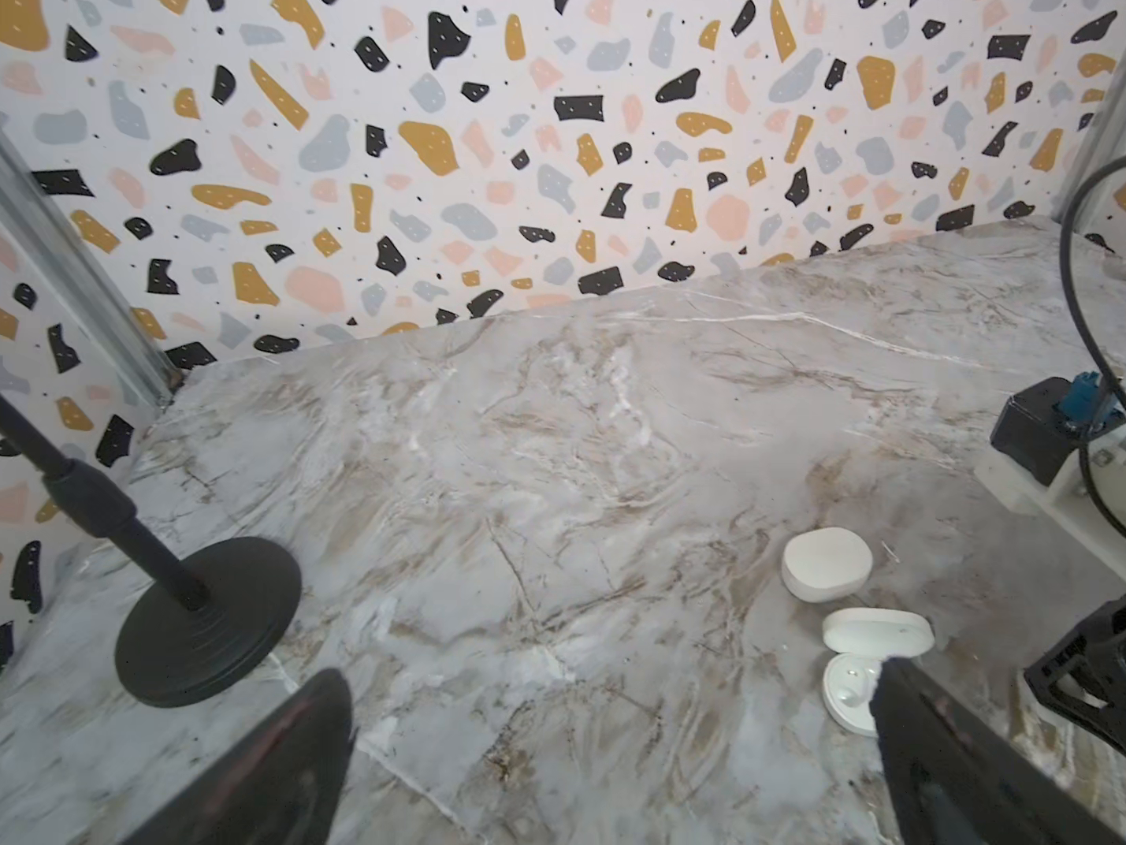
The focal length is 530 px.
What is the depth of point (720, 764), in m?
0.301
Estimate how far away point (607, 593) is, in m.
0.381
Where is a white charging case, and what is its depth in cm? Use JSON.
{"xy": [827, 557], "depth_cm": 36.0}
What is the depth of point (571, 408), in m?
0.521
